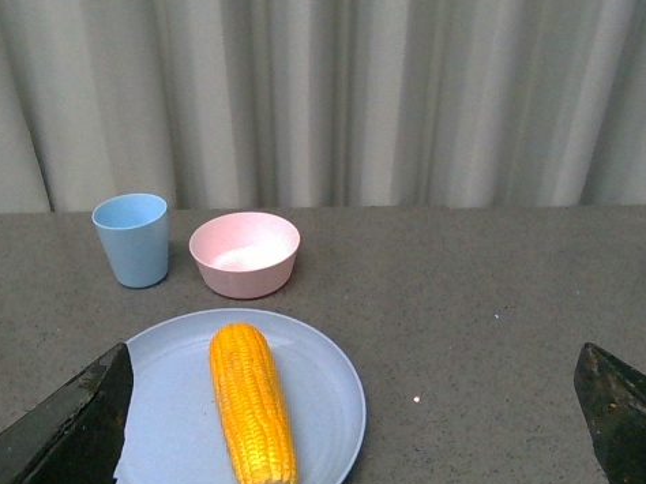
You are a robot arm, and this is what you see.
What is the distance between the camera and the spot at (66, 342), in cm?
approximately 50.5cm

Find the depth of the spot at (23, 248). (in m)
approximately 0.647m

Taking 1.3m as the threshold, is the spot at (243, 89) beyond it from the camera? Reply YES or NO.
NO

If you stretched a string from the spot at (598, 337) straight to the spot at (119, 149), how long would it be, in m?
approximately 0.584m

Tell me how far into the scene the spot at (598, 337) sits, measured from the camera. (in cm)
approximately 52.2cm

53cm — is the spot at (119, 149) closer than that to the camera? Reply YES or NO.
NO

